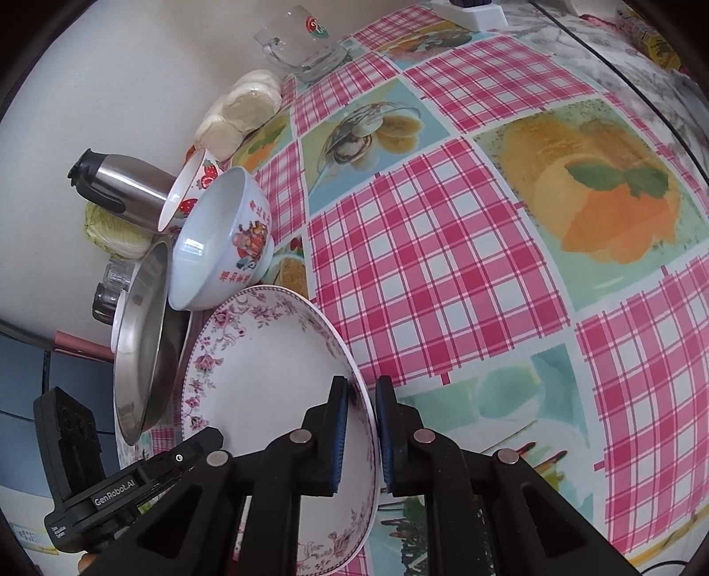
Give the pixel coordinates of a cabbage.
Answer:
[115, 234]

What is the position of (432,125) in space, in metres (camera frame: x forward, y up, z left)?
(0.146, 0.124, -0.049)

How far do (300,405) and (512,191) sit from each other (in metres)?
0.165

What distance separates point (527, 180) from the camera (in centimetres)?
10.7

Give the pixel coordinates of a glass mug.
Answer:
[301,48]

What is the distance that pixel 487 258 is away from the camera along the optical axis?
0.371ft

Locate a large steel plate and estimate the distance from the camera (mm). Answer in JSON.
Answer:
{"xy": [142, 354], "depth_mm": 277}

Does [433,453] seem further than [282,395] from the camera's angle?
No

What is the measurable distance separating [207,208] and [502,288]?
23.0 cm

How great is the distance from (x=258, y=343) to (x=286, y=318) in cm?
3.3

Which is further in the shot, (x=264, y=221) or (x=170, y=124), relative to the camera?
(x=170, y=124)

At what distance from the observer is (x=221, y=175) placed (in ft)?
0.590

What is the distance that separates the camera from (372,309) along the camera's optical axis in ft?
0.462

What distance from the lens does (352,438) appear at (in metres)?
0.122

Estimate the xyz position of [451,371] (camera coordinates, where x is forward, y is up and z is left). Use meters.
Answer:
(0.112, -0.026, -0.040)

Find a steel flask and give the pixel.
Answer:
(119,186)

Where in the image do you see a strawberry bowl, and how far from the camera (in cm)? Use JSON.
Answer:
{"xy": [191, 186], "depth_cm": 21.3}

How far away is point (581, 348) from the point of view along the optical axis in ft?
0.271

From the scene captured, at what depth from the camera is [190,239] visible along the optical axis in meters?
0.203

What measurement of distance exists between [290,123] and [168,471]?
0.341 metres

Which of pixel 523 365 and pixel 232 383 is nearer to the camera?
pixel 523 365

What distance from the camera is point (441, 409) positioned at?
110 millimetres
